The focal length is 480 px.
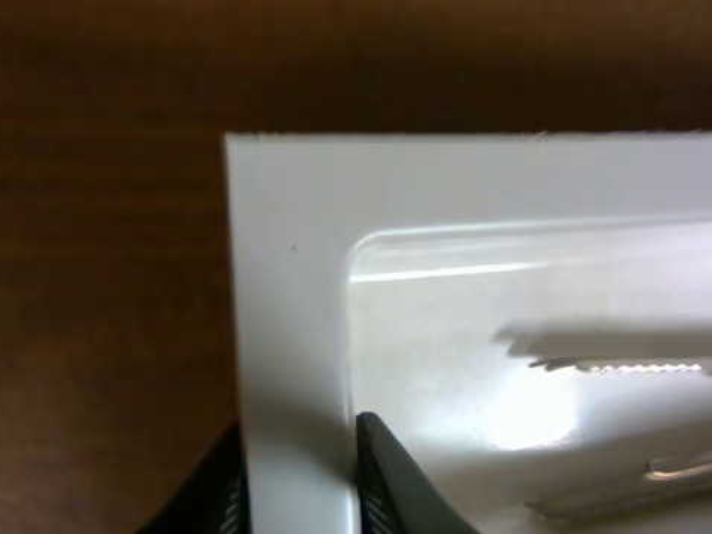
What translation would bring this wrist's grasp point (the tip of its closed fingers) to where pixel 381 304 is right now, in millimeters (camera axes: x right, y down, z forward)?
(17, -24, 40)

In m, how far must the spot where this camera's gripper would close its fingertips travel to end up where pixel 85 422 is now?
0.063

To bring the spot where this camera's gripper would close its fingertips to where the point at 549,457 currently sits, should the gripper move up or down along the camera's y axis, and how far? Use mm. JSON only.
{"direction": "down", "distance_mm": 25}

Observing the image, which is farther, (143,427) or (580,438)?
(580,438)

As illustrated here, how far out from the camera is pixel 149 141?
121mm

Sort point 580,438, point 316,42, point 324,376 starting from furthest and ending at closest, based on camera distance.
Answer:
1. point 580,438
2. point 316,42
3. point 324,376

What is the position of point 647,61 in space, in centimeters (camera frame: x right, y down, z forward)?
(9.8, -7.0, 17.1)

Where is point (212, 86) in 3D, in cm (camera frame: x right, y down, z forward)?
(-3.8, -4.8, 12.6)

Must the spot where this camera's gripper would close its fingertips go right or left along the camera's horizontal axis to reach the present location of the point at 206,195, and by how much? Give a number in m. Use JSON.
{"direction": "left", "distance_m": 0.030}

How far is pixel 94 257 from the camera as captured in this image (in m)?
0.117

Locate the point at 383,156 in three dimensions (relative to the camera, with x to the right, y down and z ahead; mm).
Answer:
(5, -20, 90)

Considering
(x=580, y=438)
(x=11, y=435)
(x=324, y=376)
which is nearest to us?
(x=324, y=376)

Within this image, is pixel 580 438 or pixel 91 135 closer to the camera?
pixel 91 135

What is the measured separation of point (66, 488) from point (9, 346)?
1.52 inches

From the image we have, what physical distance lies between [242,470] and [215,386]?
5.7 centimetres

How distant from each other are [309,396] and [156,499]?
0.069 metres

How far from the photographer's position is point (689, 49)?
177 mm

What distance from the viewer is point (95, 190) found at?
117 millimetres

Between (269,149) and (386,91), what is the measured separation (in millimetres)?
69

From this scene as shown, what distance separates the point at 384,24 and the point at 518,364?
109mm

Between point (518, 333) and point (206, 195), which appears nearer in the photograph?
point (206, 195)

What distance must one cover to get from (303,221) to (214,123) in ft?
0.191

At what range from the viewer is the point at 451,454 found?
0.142 metres

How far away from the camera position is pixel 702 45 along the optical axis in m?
0.179

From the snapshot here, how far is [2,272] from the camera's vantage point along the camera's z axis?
11.0 centimetres

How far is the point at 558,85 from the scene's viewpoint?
16.0 cm

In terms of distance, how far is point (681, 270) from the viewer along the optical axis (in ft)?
0.558
